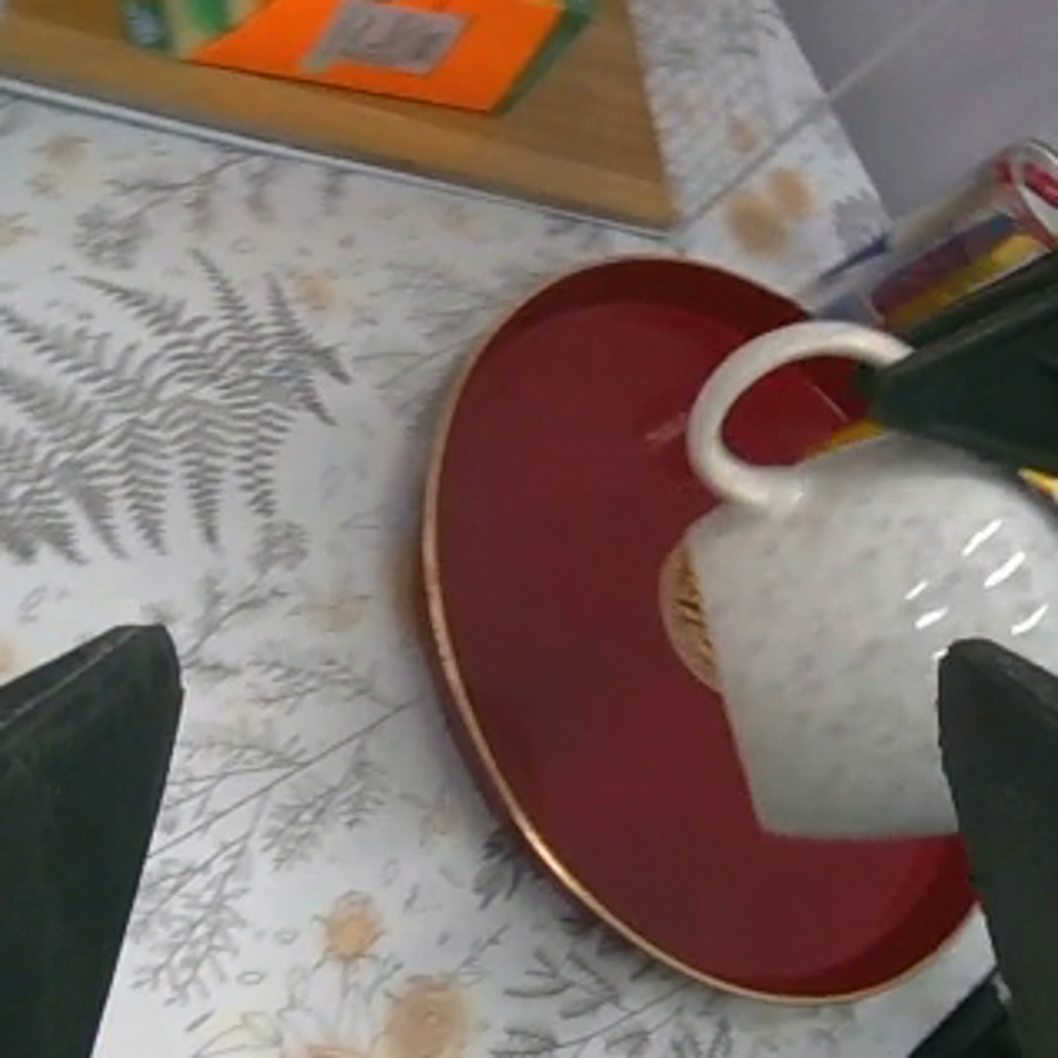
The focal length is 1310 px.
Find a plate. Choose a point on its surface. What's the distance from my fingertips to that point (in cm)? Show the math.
Where the fingertips would meet: pixel (554, 662), depth ≈ 14.9 cm
Plate: pixel (560, 507), depth ≈ 50.0 cm
Forward = object depth - fingertip depth = 50.0 - 14.9 = 35.1 cm
Right of the fingertips ≈ -0.1 cm
Down from the fingertips ≈ -1.7 cm
Distance = sqrt(forward^2 + right^2 + down^2) = sqrt(35.1^2 + (-0.1)^2 + (-1.7)^2) = 35.1 cm
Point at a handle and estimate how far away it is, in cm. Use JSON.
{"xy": [766, 490], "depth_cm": 30.1}
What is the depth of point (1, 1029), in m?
0.105
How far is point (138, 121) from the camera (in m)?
0.456
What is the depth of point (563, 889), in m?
0.420
